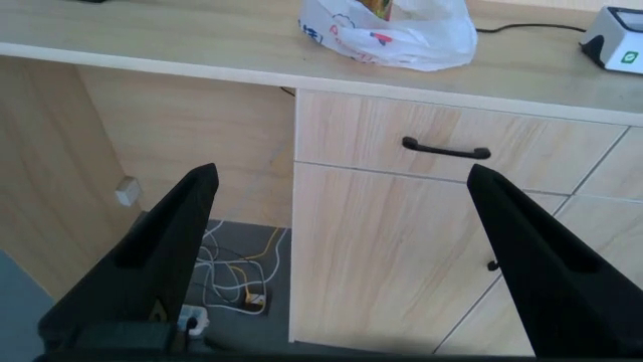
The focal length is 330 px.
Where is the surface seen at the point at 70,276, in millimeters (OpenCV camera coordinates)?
(-827, 298, 1075)

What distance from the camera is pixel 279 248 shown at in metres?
1.301

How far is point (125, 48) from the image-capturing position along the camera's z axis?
1.522 ft

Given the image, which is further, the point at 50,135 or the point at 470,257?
the point at 50,135

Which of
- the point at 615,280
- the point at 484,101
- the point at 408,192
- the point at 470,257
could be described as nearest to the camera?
the point at 615,280

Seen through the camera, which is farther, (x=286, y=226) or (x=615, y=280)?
(x=286, y=226)

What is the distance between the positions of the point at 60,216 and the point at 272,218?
69.1cm

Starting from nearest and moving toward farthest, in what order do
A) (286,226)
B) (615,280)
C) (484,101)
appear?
(615,280), (484,101), (286,226)

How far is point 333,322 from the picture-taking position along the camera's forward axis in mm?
920

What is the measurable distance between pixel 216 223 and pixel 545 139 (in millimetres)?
1196

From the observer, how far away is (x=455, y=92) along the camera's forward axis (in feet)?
1.418

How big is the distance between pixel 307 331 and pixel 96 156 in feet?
2.907

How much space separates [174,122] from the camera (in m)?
1.065

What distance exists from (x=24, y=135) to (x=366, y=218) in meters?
0.901

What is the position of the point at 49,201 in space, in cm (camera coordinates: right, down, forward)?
(-79.1, 4.8, 94.8)

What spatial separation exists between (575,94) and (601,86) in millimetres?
64

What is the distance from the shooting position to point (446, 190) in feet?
1.791

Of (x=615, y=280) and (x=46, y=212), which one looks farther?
(x=46, y=212)

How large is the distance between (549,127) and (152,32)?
0.599 meters

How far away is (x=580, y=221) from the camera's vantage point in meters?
0.568

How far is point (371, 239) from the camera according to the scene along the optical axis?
65.3 cm

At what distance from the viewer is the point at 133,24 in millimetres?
530

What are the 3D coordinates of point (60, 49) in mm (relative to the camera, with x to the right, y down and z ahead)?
(-359, -185, 449)
